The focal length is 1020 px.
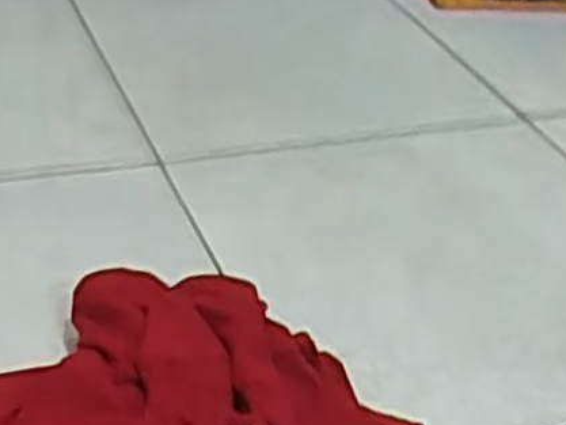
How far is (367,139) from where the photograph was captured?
947mm

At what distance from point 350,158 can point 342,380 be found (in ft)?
0.992

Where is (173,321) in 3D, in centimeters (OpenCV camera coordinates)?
(-7.4, 7.3, 67.9)

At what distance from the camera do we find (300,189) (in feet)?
2.850

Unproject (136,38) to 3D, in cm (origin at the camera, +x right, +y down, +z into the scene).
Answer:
(-15.2, -17.9, 106.8)

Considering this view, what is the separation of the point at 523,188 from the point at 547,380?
214 millimetres

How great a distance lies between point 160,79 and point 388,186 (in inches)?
12.09

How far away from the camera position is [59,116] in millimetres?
1069

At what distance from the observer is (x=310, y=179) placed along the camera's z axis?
885 mm

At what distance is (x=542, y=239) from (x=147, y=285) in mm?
311

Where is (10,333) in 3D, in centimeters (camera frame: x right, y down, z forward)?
(-19.1, 8.5, 70.8)

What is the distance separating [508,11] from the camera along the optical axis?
3.569 feet

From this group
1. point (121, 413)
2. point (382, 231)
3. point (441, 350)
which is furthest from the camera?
point (382, 231)

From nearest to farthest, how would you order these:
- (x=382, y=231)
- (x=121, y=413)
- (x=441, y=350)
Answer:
(x=121, y=413) < (x=441, y=350) < (x=382, y=231)

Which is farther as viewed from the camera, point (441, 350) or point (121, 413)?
point (441, 350)

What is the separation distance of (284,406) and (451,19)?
0.600m

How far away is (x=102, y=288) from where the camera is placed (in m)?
0.705

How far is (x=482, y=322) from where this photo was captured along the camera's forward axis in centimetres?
72.9

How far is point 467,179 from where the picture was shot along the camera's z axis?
0.867 meters

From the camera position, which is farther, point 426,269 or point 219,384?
point 426,269

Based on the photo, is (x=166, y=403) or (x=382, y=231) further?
(x=382, y=231)

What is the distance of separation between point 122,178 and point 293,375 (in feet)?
0.961

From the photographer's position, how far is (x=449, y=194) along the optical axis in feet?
2.776
